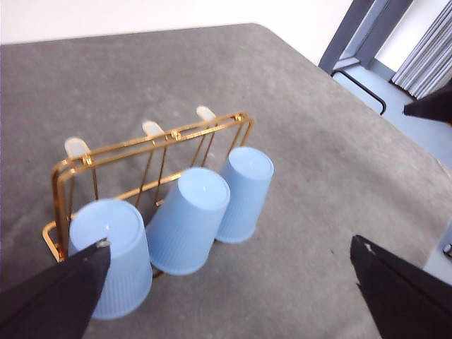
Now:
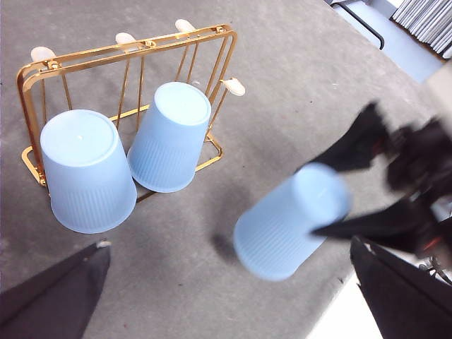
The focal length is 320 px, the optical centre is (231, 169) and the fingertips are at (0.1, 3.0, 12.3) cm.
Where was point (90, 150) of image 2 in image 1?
[116, 240]
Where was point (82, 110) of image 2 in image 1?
[111, 199]
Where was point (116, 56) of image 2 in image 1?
[145, 148]
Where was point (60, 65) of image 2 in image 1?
[93, 160]
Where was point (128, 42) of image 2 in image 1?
[157, 134]
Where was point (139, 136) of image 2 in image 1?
[160, 217]
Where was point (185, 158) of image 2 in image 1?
[204, 240]
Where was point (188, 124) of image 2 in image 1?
[208, 209]
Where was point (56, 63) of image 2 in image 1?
[89, 158]
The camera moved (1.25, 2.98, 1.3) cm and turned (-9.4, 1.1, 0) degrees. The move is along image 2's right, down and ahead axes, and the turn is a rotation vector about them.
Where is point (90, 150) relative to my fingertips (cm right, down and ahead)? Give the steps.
Match in image 1: (116, 240)
Lens distortion: small
Corrected for the turn = (116, 240) rotated by (9.4, -1.1, 0) degrees = (112, 187)
Shift in y = 187 - 150 = 37 px
Pixels from centre = 187 - 169 = 18 px
Depth = (focal length · move down - pixels from centre · move ahead) / shift = (320 · 2.98 - 18 · 1.3) / 37 = (953.6 - 23.4) / 37 = 930.2 / 37 = 25.1 cm
Right of the camera = (x - centre x) · depth / focal length = (90 - 231) · 25.1 / 320 = -11.1 cm
Down from the camera = (y - centre y) · depth / focal length = (150 - 169) · 25.1 / 320 = -1.5 cm
From the fingertips = (right, down, depth) - fingertips = (-11.1, -1.5, 25.1) - (0.1, 3.0, 12.3) = (-11.2, -4.5, 12.8) cm
If I closed now, would that point be between the fingertips? no
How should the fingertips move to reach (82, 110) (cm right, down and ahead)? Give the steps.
Match in image 1: (111, 199)
Lens distortion: small
Corrected for the turn = (111, 199) rotated by (9.4, -1.1, 0) degrees = (104, 146)
Shift in y = 146 - 110 = 36 px
Pixels from centre = 146 - 169 = -23 px
Depth = (focal length · move down - pixels from centre · move ahead) / shift = (320 · 2.98 - (-23) · 1.3) / 36 = (953.6 - (-29.9)) / 36 = 983.5 / 36 = 27.3 cm
Right of the camera = (x - centre x) · depth / focal length = (82 - 231) · 27.3 / 320 = -12.7 cm
Down from the camera = (y - centre y) · depth / focal length = (110 - 169) · 27.3 / 320 = -5.0 cm
From the fingertips = (right, down, depth) - fingertips = (-12.7, -5.0, 27.3) - (0.1, 3.0, 12.3) = (-12.8, -8.0, 15.0) cm
If I closed now, would that point be between the fingertips? no
